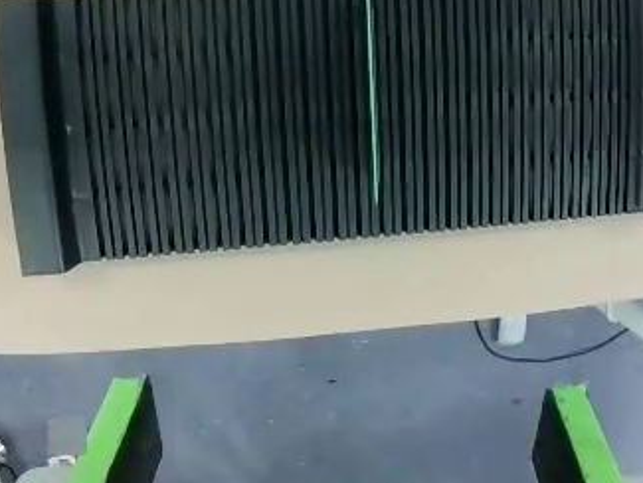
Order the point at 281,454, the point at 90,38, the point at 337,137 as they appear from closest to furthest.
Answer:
the point at 90,38, the point at 337,137, the point at 281,454

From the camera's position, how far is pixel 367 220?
481 millimetres

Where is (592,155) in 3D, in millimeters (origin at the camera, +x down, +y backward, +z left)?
(-62, -491, -199)

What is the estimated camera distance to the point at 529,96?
1.555 ft

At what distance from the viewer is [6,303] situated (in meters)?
0.48

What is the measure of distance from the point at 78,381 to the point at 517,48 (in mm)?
1270

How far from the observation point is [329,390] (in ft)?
5.17

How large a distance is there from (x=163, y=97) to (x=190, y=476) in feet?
4.33

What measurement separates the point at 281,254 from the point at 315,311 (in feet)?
0.17

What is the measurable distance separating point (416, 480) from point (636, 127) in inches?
53.47

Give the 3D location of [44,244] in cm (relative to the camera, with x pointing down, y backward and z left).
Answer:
(0.3, -43.0, 17.7)

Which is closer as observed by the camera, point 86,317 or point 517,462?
point 86,317

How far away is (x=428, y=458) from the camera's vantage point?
165.7cm

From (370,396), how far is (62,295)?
1.19 meters

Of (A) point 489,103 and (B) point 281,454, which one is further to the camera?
(B) point 281,454

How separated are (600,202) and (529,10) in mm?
153

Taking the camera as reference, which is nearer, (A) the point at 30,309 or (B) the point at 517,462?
(A) the point at 30,309

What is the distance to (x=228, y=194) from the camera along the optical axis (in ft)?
1.52

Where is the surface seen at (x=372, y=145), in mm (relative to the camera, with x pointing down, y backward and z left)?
(-64, -467, -34)

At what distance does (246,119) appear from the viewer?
1.487 feet

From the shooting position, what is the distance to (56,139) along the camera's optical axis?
429 mm

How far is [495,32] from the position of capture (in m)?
0.46

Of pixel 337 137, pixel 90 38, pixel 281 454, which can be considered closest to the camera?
pixel 90 38
